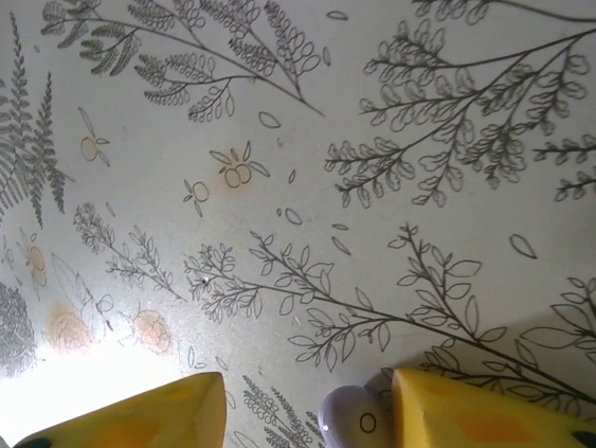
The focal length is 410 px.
Input: Is the spot at (227,131) at a shallower depth than the spot at (469,258)? (Y/N)
Output: N.
Input: Is the spot at (367,135) less than 60 mm away from where the picture was taken? (Y/N)
Output: N.
Input: Could you estimate how far the spot at (133,344) is from the camera (mm)? Leave out the unit.
Output: 150
Input: Depth check: which is nearer the camera, the spot at (501,56) or the spot at (251,318)?
Output: spot at (501,56)
Input: From this vantage point, how far off is the spot at (274,353) (mm)? Leave out the unit.
Output: 113
